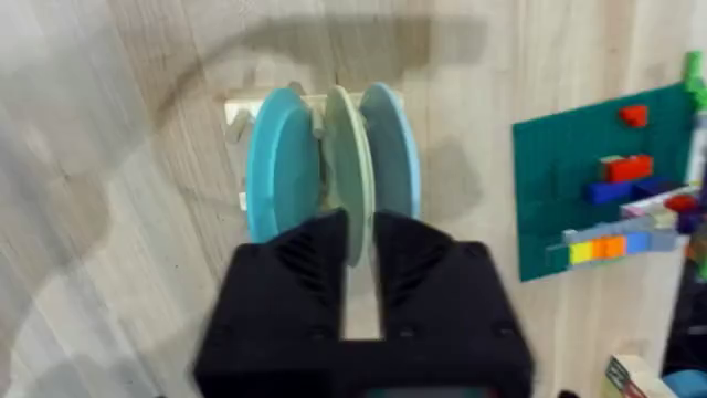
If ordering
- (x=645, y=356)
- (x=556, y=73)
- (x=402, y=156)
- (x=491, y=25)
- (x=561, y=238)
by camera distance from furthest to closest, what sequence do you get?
(x=645, y=356) → (x=561, y=238) → (x=556, y=73) → (x=491, y=25) → (x=402, y=156)

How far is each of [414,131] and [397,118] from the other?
0.330ft

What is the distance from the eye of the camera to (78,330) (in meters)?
0.353

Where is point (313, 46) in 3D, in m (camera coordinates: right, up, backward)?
(-0.032, 0.103, -0.283)

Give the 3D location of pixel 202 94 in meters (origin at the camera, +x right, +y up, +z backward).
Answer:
(-0.111, 0.070, -0.287)

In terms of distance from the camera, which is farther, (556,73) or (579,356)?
(579,356)

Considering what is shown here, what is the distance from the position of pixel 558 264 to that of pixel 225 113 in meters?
0.271

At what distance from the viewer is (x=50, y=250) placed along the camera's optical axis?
1.052 ft

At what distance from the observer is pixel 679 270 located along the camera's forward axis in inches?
16.31

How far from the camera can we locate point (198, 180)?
1.027ft

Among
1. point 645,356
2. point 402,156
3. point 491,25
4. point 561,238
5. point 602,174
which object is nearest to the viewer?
point 402,156

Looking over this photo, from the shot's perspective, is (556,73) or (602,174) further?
(602,174)

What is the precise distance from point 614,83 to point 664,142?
75mm

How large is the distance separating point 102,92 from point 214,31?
90 mm

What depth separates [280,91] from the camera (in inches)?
8.86

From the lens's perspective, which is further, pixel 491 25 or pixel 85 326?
pixel 85 326

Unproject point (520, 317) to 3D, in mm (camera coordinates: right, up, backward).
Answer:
(165, -127, -411)

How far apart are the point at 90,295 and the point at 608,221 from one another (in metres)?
0.460

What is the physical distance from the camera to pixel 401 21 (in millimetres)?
283

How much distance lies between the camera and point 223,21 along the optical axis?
10.63 inches

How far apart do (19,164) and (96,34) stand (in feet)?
0.375

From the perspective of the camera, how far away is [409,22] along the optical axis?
284 millimetres

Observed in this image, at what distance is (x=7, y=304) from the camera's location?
0.335 metres
